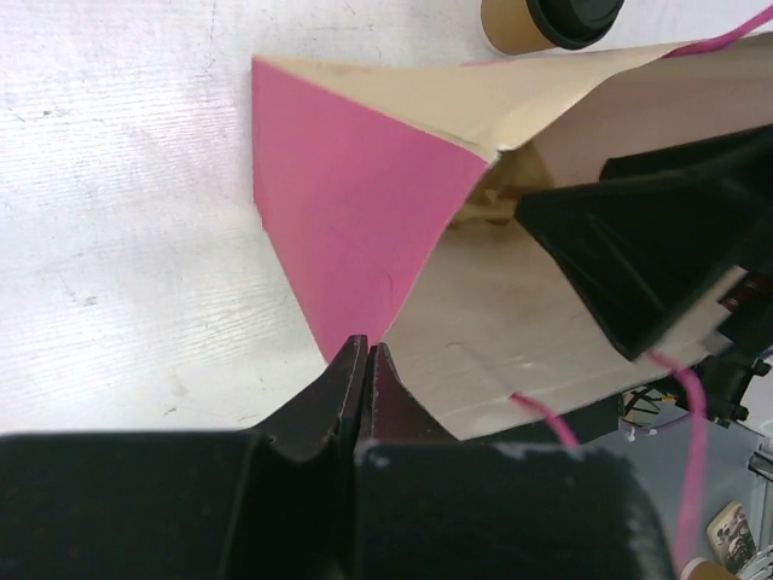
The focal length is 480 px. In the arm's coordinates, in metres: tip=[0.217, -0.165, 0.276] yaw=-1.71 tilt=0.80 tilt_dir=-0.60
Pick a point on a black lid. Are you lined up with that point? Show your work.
Black lid: at (573, 24)
Going straight down, the gripper lands at: (250, 260)
Gap right in the picture ≈ 0.219 m
Gap up in the picture ≈ 0.173 m
Picture right, in the arm's axes = (cos(yaw), sin(yaw)) = (cos(-1.71), sin(-1.71)) = (-0.139, -0.990)
Picture up, in the arm's axes = (-sin(yaw), cos(yaw)) = (0.990, -0.139)
Move = gap right × picture right + gap up × picture up = 0.219 × (-0.139, -0.990) + 0.173 × (0.990, -0.139) = (0.141, -0.241) m
Target = tip + move = (0.217, -0.165) + (0.141, -0.241) = (0.358, -0.406) m
Distance to move = √(0.141² + (-0.241)²) = 0.279 m
Lined up (within 0.02 m)? 0.279 ≥ 0.02, so no
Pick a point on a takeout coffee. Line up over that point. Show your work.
Takeout coffee: at (519, 27)
Going straight down, the gripper lands at: (250, 260)
Gap right in the picture ≈ 0.202 m
Gap up in the picture ≈ 0.181 m
Picture right, in the arm's axes = (cos(yaw), sin(yaw)) = (cos(-1.71), sin(-1.71)) = (-0.139, -0.990)
Picture up, in the arm's axes = (-sin(yaw), cos(yaw)) = (0.990, -0.139)
Move = gap right × picture right + gap up × picture up = 0.202 × (-0.139, -0.990) + 0.181 × (0.990, -0.139) = (0.151, -0.225) m
Target = tip + move = (0.217, -0.165) + (0.151, -0.225) = (0.368, -0.390) m
Distance to move = √(0.151² + (-0.225)²) = 0.271 m
Lined up already (within 0.02 m)? 0.271 ≥ 0.02, so no
